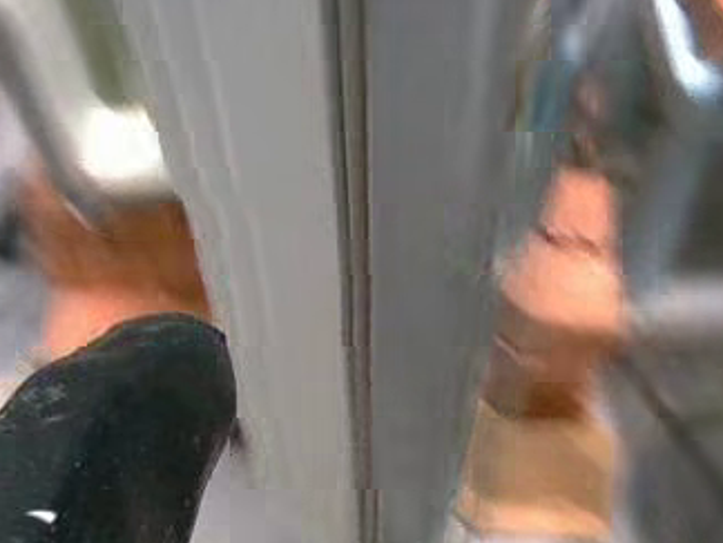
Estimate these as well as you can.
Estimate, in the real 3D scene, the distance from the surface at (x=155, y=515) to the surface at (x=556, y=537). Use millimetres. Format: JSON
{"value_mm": 809}
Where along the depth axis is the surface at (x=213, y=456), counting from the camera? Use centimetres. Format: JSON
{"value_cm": 10.2}
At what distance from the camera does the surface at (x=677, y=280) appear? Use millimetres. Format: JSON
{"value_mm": 969}
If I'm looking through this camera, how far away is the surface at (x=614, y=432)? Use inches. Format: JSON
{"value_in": 34.9}
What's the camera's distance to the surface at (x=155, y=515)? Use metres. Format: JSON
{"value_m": 0.082}
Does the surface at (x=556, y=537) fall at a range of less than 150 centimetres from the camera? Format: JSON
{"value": true}
